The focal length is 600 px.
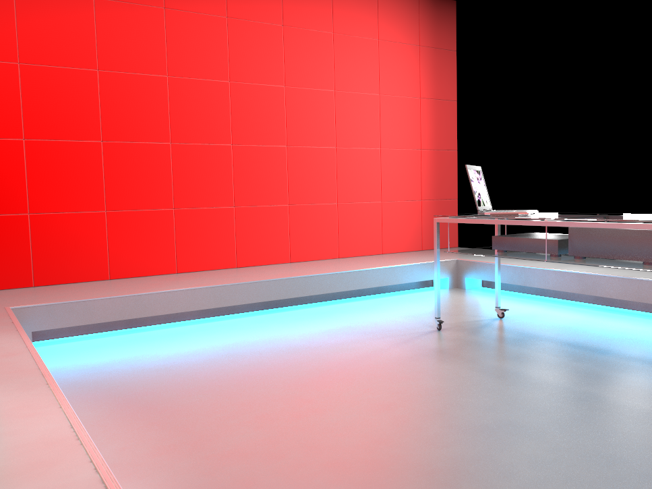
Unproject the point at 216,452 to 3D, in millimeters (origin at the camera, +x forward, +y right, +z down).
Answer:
(1955, -356, 678)

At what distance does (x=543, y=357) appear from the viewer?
9.69ft

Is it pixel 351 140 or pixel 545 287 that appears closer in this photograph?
pixel 545 287

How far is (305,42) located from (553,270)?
2765mm

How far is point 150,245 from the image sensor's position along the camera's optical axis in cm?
452

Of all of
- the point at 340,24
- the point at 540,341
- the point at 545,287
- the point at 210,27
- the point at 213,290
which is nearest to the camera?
the point at 540,341

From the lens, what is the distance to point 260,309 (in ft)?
14.4

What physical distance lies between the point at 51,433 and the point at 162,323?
2.52 metres

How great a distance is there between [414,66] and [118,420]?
4.56 metres

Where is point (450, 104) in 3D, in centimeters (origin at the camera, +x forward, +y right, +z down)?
(606, 127, -142)

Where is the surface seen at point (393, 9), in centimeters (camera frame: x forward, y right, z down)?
(561, 63, -221)

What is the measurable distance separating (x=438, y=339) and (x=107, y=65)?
300 centimetres

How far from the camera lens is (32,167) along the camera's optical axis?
407 centimetres

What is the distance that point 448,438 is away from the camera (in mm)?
2007

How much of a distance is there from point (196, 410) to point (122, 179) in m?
2.52

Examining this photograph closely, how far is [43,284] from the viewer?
414 centimetres

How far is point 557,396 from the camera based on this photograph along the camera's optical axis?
239 centimetres

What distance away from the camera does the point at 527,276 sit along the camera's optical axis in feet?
14.8

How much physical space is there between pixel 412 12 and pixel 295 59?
1421 millimetres

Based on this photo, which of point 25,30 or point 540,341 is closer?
point 540,341

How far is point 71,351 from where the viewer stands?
3.33 metres

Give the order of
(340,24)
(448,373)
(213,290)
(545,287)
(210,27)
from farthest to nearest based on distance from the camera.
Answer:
(340,24) > (210,27) > (545,287) > (213,290) > (448,373)

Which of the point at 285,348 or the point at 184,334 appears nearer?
the point at 285,348
